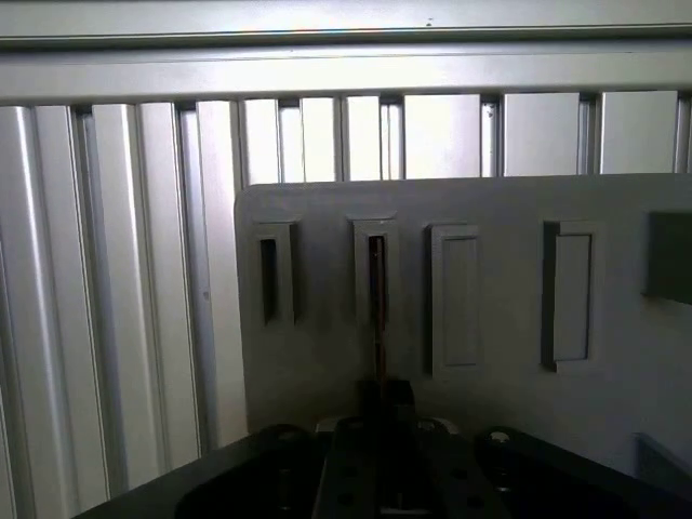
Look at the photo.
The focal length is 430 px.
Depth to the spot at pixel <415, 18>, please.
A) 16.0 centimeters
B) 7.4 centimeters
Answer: A
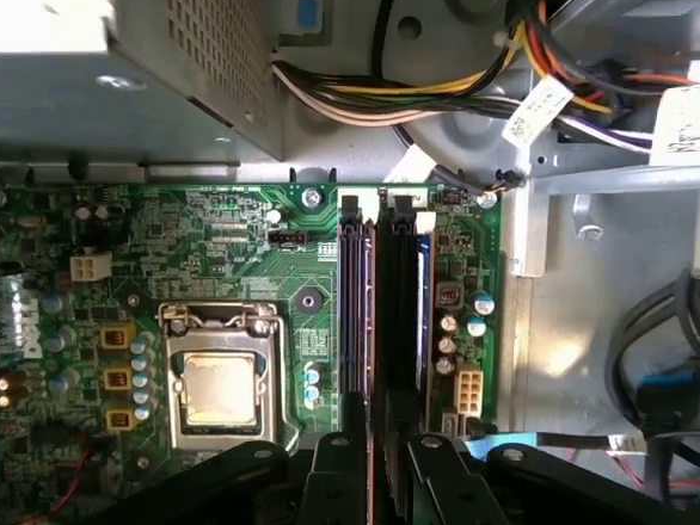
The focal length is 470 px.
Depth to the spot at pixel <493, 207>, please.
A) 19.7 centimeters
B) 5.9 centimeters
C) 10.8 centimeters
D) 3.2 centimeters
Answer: A
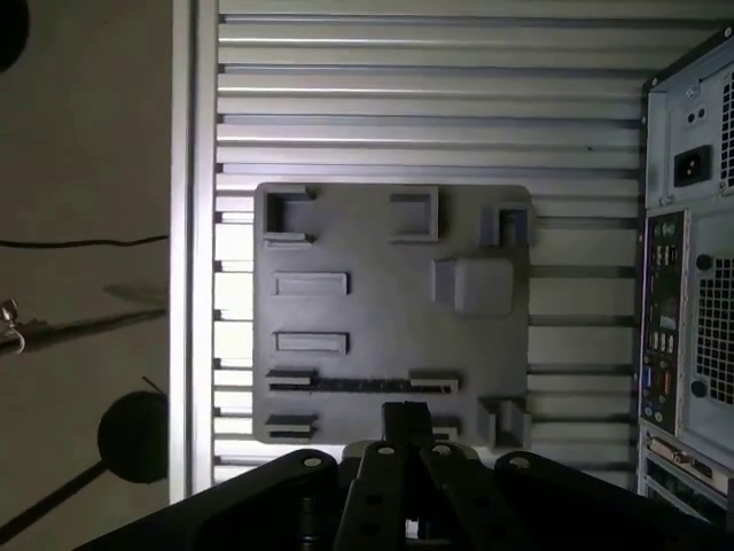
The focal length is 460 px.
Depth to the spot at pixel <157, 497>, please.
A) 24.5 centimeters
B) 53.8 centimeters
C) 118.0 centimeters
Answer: C
